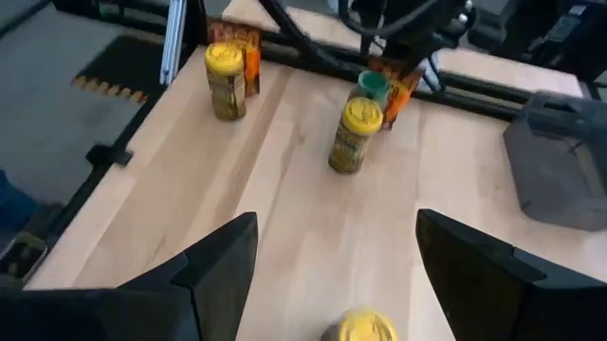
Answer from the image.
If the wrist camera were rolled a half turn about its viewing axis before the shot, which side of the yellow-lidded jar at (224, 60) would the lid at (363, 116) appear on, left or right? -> left
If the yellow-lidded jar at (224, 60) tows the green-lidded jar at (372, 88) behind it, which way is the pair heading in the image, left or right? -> left
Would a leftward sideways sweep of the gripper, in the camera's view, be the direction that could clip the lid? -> no
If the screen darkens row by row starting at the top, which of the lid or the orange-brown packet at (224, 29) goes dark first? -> the orange-brown packet
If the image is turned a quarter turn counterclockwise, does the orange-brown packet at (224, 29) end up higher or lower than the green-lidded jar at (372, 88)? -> lower
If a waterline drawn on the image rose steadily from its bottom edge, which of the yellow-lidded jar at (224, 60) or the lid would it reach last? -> the yellow-lidded jar
